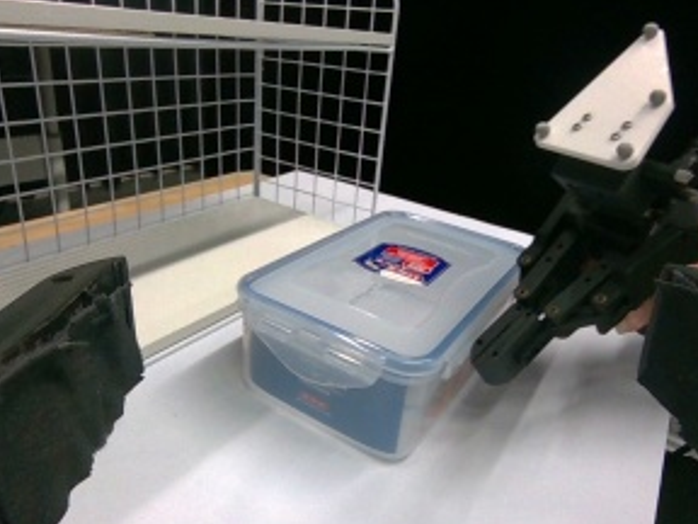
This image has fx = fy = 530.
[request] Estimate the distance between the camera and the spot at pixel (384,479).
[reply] 10.4 inches.
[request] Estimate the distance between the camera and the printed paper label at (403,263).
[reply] 13.1 inches.
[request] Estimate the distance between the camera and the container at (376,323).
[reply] 10.6 inches.
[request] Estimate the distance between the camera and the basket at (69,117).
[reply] 16.6 inches.
